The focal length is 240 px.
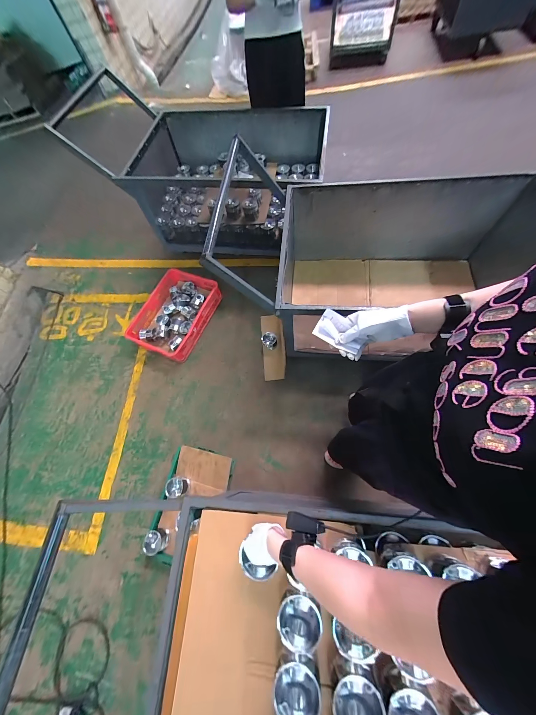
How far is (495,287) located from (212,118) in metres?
1.683

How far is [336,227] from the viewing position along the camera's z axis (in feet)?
4.258

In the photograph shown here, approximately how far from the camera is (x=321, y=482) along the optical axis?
120.9 cm

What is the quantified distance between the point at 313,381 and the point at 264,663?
109.4 centimetres

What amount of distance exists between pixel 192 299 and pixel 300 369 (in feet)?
2.961

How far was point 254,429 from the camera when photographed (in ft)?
4.648

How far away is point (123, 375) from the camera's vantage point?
1.555 meters

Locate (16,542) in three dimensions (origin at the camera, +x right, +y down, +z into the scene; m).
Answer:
(-1.349, 0.993, 1.281)

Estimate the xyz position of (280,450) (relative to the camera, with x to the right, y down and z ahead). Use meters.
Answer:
(0.068, 0.525, 1.342)

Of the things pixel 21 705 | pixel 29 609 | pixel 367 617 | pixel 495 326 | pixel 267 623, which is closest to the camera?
pixel 495 326

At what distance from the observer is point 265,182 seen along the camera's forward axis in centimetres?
115.2

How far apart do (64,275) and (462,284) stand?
2671 millimetres

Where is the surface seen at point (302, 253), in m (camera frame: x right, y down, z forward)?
(0.214, -0.651, 1.492)

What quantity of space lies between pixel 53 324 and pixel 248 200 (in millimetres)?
1608

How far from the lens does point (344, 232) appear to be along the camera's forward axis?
131.5 centimetres

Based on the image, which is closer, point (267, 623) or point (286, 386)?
point (267, 623)

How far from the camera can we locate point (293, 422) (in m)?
1.398

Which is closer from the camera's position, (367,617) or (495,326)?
(495,326)

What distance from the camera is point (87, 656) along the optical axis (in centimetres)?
109.3

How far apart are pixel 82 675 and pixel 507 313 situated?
1.991 metres

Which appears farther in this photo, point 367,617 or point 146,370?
point 146,370

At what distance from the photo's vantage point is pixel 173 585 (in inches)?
26.39

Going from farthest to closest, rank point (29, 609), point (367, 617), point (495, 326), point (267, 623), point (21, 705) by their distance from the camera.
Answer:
point (21, 705), point (267, 623), point (29, 609), point (367, 617), point (495, 326)
